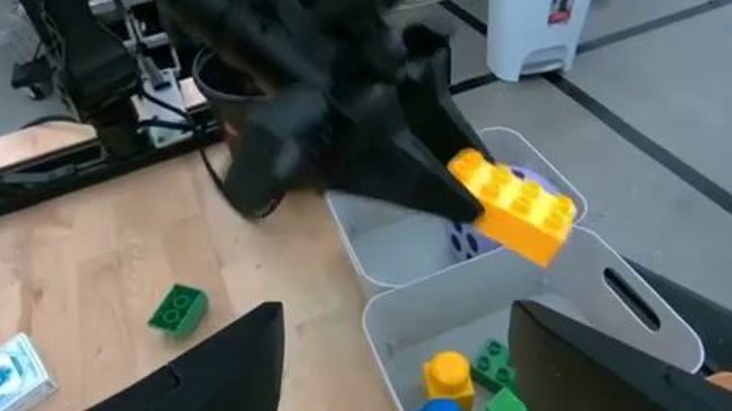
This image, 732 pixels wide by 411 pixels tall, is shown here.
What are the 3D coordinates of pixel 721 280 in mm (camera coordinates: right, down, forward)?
(988, 211, 1432)

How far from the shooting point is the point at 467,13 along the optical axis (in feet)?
8.912

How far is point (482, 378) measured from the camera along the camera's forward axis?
38.6 cm

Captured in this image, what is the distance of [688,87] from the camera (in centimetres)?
210.4

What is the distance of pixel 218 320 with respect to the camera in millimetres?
463

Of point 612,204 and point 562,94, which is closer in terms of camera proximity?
point 612,204

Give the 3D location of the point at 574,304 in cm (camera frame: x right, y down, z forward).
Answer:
(17.7, 8.5, 43.5)

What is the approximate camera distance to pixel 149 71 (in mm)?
729

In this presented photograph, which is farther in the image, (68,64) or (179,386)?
(68,64)

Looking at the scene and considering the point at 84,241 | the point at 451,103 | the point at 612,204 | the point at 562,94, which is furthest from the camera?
the point at 562,94

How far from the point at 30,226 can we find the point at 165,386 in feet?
2.059

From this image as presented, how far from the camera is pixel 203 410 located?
0.060 metres

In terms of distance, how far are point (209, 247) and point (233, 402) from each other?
483 millimetres

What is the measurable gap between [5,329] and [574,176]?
1.697 meters

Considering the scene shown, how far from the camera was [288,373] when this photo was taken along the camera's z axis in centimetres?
41.8

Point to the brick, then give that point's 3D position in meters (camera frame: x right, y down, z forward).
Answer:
(517, 207), at (0.071, 0.002, 0.244)

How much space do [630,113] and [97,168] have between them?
196.9 cm

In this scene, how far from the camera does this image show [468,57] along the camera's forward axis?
2400 mm
